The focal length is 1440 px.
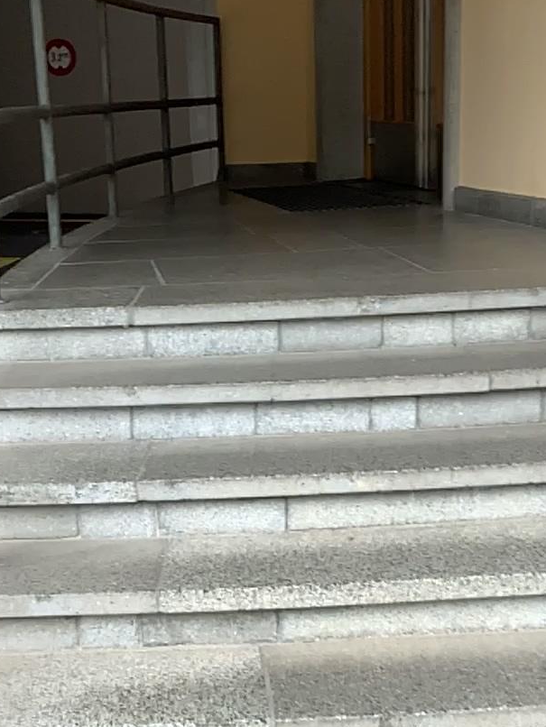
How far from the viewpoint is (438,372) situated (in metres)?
3.57

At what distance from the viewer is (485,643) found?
2.81 metres

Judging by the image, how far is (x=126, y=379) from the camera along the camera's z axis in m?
3.51

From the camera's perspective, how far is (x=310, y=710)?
105 inches

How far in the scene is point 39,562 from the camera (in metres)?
3.01

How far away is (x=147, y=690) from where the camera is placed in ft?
8.86

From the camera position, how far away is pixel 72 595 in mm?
2924

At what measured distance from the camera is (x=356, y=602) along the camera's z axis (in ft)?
9.55
